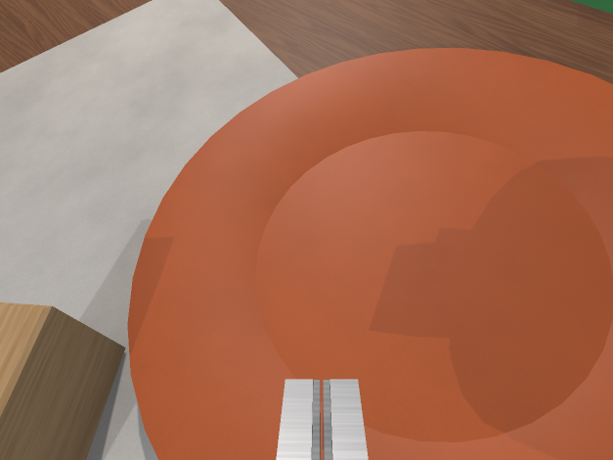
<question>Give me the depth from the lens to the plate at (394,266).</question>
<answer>0.179 meters</answer>
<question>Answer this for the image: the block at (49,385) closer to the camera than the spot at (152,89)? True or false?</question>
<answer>true</answer>
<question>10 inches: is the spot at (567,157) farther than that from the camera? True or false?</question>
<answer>false</answer>
